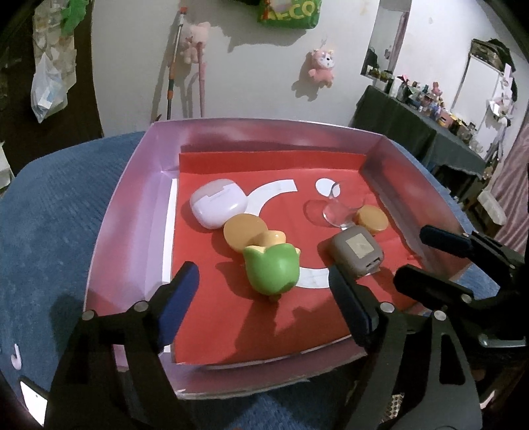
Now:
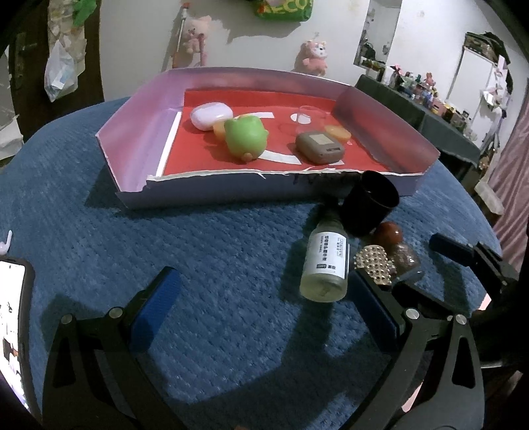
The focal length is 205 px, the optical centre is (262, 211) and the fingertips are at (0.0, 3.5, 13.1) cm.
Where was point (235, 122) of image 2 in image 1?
[261, 253]
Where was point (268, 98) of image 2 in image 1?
[289, 158]
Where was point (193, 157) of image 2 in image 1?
[205, 291]
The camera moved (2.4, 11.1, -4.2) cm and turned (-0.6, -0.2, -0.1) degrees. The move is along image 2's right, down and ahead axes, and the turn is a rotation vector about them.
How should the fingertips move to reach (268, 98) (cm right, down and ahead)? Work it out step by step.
In image 1: (289, 158)
Lens distortion: too large to triangulate
Estimated depth ~ 29.2 cm
Right of the camera ~ 1.1 cm
Down from the camera ~ -18.0 cm
Offset = (right, down, depth) - fingertips = (1.1, -18.0, 29.2) - (0.0, 3.5, 13.1) = (1.1, -21.5, 16.1) cm
Between the fingers? no
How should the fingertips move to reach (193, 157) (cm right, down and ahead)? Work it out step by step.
In image 1: (205, 291)
Lens distortion: small
With the camera's turn undone = (205, 291) rotated by (0.6, 0.2, 0.1) degrees = (206, 288)
Disparity in y = 288 - 157 = 131 px
Pixels from centre = 288 - 211 = 77 px
Depth = (focal length * move down - pixels from centre * move ahead) / disparity = (205 * 11.1 - 77 * (-4.2)) / 131 = (2275.5 - (-323.4)) / 131 = 2598.9 / 131 = 19.8 cm
Right of the camera ~ -7.1 cm
Down from the camera ~ -5.6 cm
Offset = (right, down, depth) - fingertips = (-7.1, -5.6, 19.8) - (0.0, 3.5, 13.1) = (-7.1, -9.1, 6.7) cm
Between the fingers? no
